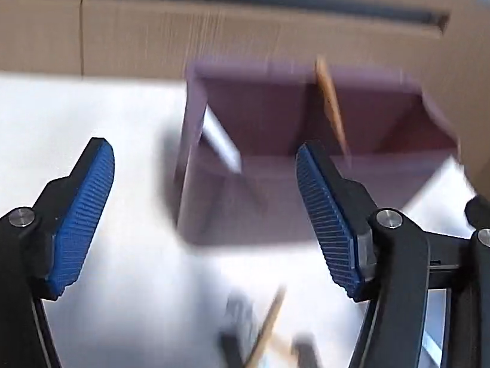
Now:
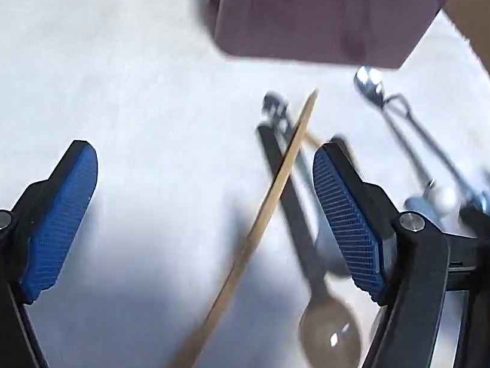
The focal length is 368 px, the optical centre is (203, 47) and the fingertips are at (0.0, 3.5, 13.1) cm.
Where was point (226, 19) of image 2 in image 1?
[190, 208]
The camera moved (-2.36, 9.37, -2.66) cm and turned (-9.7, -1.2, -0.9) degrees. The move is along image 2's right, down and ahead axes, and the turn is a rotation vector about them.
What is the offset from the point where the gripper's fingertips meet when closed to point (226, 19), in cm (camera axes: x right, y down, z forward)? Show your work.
Match in image 1: (190, 208)
Lens distortion: too large to triangulate
Depth ≈ 26.2 cm
Right of the camera = (x - centre x) × depth / focal length = (226 - 203) × 26.2 / 368 = 1.6 cm
Down from the camera = (y - centre y) × depth / focal length = (19 - 47) × 26.2 / 368 = -2.0 cm
From the fingertips = (right, down, depth) - fingertips = (1.6, -2.0, 26.2) - (0.0, 3.5, 13.1) = (1.6, -5.5, 13.1) cm
If I closed now, would that point be between the fingertips? no
